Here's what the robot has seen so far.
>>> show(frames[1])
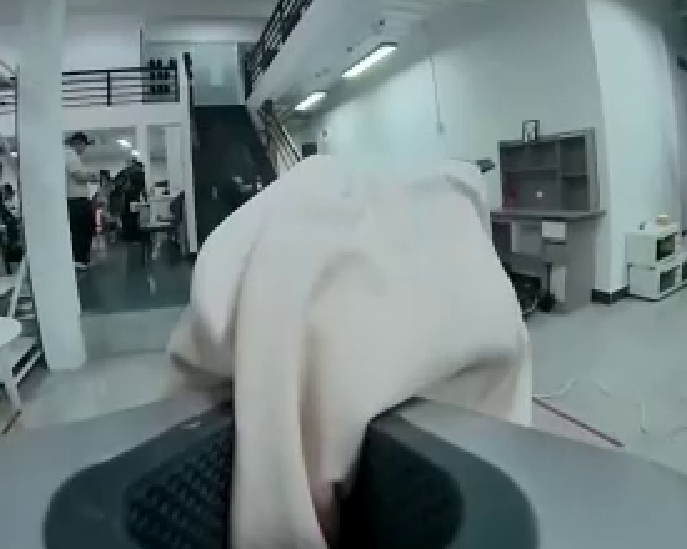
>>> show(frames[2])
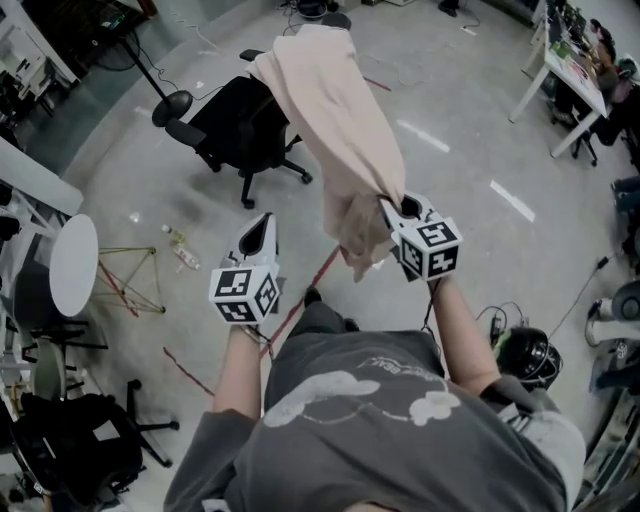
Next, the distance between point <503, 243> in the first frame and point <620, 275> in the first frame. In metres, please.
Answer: The 3D distance between point <503, 243> in the first frame and point <620, 275> in the first frame comes to 1.05 m.
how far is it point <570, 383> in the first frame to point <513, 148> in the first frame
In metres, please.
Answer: Going straight from point <570, 383> in the first frame to point <513, 148> in the first frame covers 2.09 m.
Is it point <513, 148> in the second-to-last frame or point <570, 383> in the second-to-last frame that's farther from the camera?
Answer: Between point <513, 148> in the second-to-last frame and point <570, 383> in the second-to-last frame, the more distant from the lens is point <513, 148> in the second-to-last frame.
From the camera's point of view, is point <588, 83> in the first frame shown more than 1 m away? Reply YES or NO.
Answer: YES
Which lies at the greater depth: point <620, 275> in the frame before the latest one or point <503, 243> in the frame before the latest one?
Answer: Of the two, point <620, 275> in the frame before the latest one and point <503, 243> in the frame before the latest one, the farther is point <503, 243> in the frame before the latest one.
